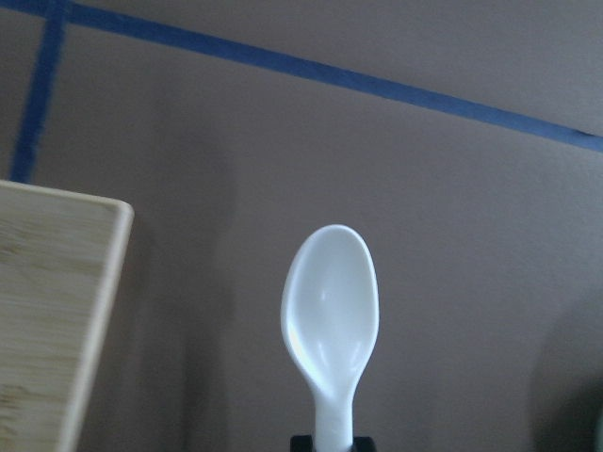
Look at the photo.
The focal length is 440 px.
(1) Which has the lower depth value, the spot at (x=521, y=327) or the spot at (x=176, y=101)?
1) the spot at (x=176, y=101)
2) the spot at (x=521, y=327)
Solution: 1
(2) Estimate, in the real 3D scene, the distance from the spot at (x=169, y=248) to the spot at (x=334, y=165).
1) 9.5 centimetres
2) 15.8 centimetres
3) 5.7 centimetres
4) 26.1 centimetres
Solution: 1
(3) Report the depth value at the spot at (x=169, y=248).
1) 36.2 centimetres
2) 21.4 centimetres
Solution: 2
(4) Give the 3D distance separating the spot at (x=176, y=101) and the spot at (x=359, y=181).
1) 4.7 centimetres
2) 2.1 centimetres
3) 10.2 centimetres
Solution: 3
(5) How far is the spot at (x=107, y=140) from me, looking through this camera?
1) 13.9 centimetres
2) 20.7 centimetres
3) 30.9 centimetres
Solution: 2
